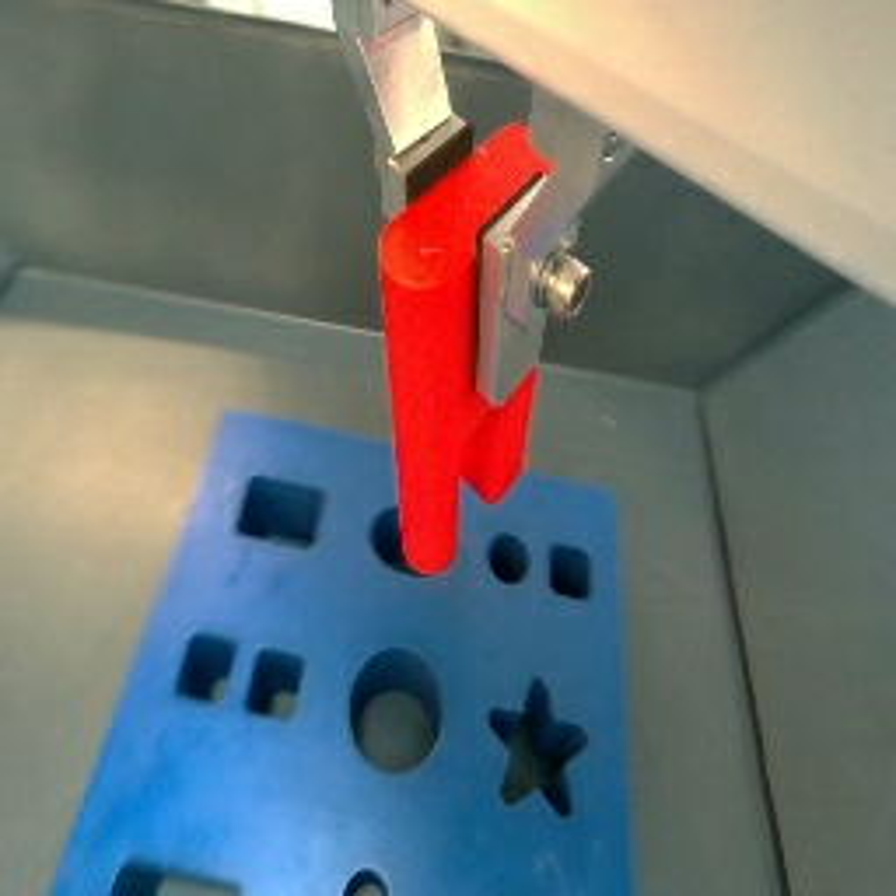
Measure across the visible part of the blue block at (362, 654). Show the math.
Actual span ~ 23.0 cm
Endpoints: (138, 654), (621, 654)
Span in the image = 621 - 138 = 483 px
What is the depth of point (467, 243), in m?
0.119
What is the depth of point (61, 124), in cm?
34.8
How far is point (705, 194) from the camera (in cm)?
34.5
